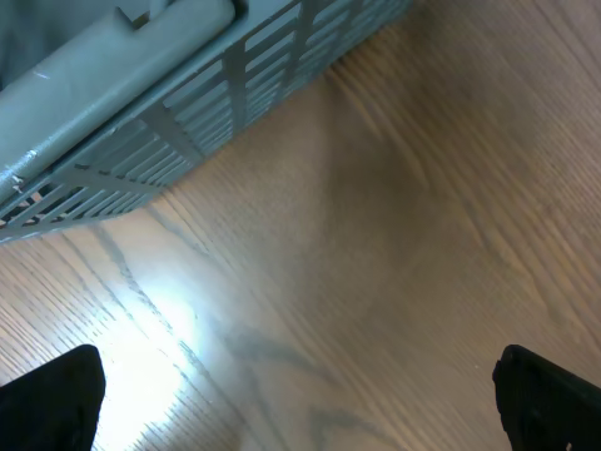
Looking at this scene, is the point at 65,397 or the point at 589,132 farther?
the point at 589,132

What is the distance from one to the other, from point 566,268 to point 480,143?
0.146m

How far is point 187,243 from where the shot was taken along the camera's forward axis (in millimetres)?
356

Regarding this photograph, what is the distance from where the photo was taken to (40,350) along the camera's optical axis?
343mm

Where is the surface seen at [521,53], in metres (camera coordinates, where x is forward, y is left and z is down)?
(0.388, -0.211, -0.165)

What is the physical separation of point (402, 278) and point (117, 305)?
0.254m

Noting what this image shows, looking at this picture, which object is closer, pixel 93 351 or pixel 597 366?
pixel 93 351

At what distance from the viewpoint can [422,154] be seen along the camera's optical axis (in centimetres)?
37.7

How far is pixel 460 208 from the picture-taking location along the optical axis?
14.92 inches

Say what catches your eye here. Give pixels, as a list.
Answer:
- grey plastic mesh basket (68, 113)

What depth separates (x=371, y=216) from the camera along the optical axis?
0.371 metres

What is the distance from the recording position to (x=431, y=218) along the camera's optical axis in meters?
0.376

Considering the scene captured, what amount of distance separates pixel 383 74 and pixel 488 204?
0.512 feet

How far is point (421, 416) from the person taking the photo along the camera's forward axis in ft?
1.220

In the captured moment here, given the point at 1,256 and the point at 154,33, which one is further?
the point at 1,256

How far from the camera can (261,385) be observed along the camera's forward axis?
360 millimetres

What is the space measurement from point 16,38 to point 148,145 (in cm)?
24.7

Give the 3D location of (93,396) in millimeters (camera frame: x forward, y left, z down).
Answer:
(95, 49, 40)
